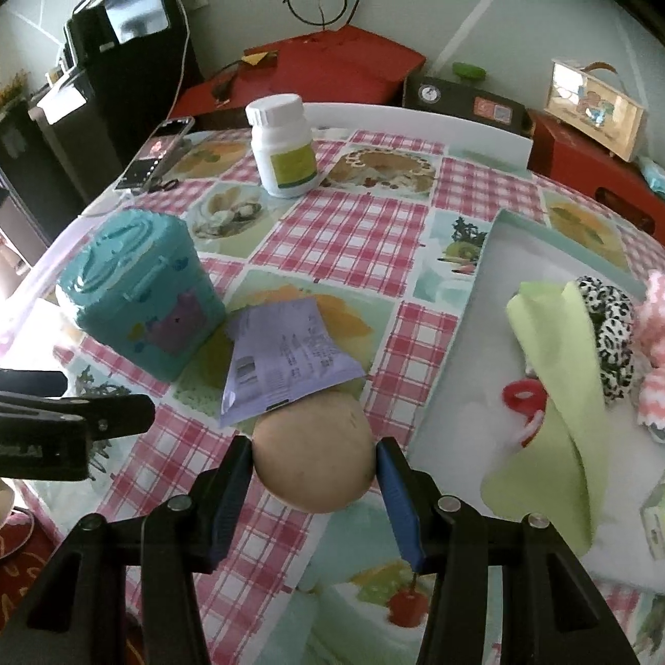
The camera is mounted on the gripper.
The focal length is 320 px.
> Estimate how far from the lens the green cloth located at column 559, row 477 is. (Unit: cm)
approximately 11.0 cm
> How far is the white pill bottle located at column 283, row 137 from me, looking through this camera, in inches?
approximately 9.0 in
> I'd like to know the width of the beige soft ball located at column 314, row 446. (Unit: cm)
approximately 4.6 cm
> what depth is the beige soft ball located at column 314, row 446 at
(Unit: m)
approximately 0.110 m
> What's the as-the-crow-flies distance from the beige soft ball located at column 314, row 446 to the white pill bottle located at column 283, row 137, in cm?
approximately 25.9 cm
